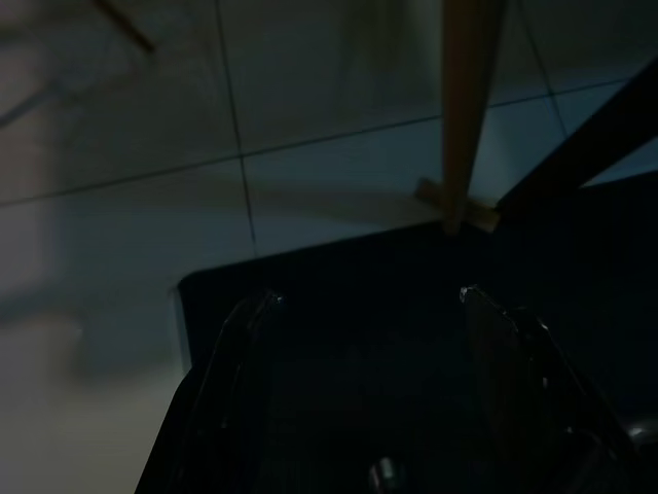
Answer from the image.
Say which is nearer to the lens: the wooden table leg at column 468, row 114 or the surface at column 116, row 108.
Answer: The wooden table leg at column 468, row 114.
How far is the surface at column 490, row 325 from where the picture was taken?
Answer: 0.099 m.
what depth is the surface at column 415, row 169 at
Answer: 0.752 m.
